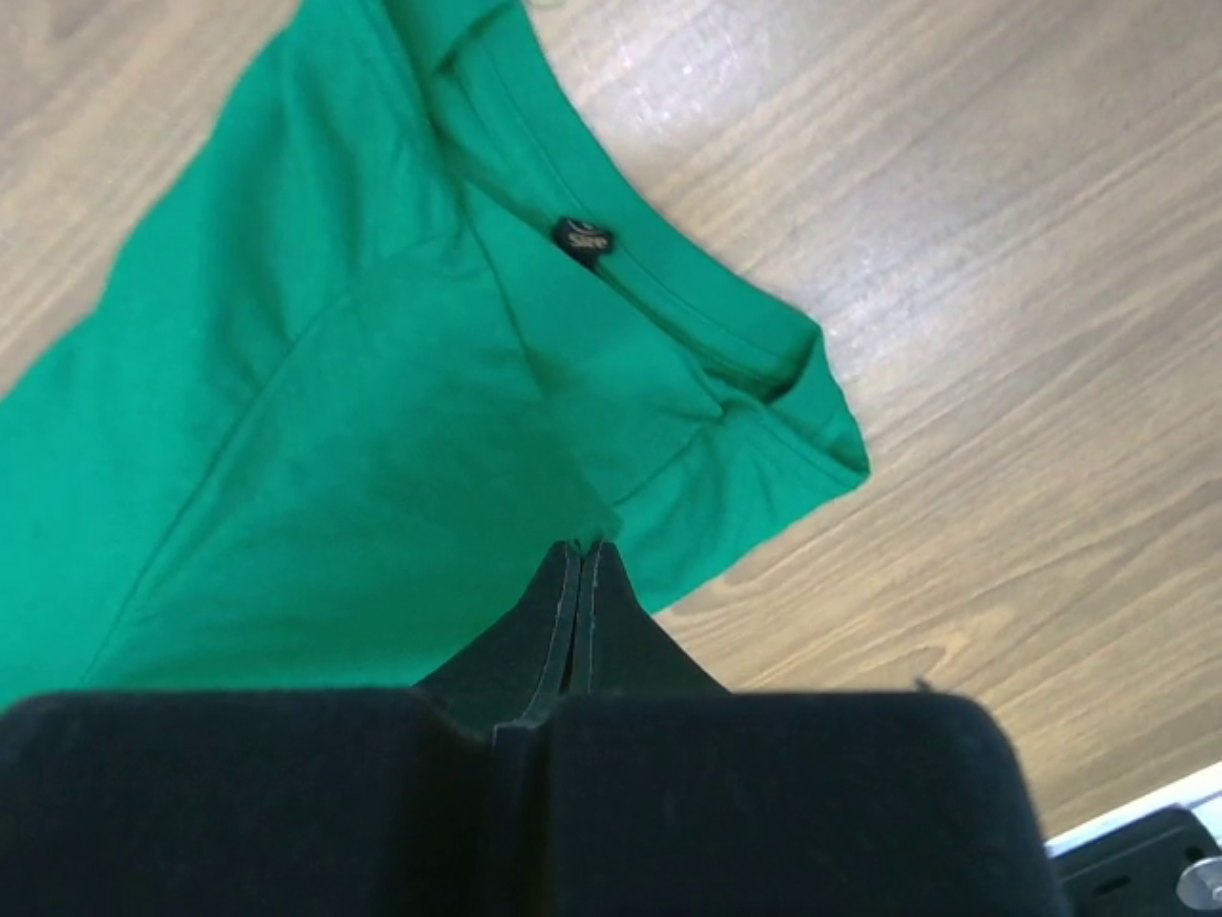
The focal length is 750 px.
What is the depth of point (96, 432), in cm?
26.3
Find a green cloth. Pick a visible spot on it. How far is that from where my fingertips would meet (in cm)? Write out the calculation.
Where the fingertips would meet: at (585, 561), depth ~ 14.9 cm
Green cloth: at (340, 396), depth ~ 25.5 cm
Ahead = object depth - fingertip depth = 25.5 - 14.9 = 10.6 cm
Right of the fingertips ~ -8.8 cm
Down from the fingertips ~ -4.2 cm
Straight-line distance = sqrt(ahead**2 + right**2 + down**2) = sqrt(10.6**2 + (-8.8)**2 + (-4.2)**2) = 14.4 cm
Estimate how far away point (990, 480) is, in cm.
26.2
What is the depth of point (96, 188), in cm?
23.6
